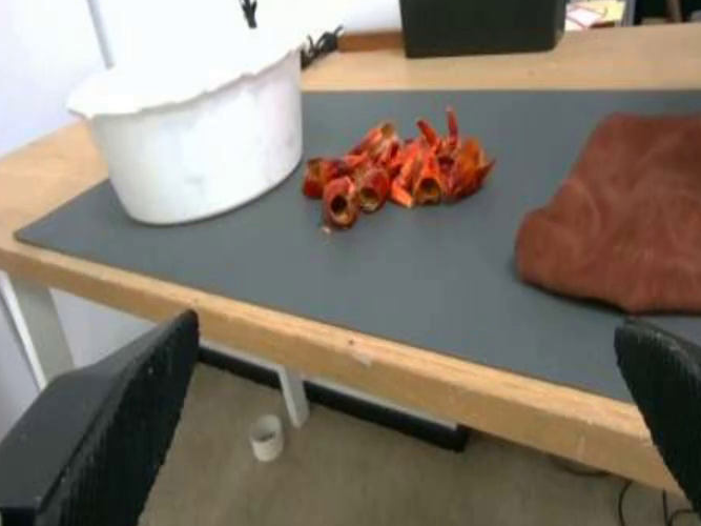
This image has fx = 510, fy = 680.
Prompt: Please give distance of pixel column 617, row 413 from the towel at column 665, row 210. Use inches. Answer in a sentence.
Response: The towel at column 665, row 210 lies at a distance from pixel column 617, row 413 of about 5.3 inches.

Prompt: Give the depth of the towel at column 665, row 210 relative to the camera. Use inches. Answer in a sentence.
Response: The towel at column 665, row 210 has a depth from the camera of 12.1 inches.

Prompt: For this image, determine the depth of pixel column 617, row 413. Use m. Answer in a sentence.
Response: Pixel column 617, row 413 has a depth from the camera of 0.222 metres.

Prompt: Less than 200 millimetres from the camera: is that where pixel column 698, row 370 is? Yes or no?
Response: yes

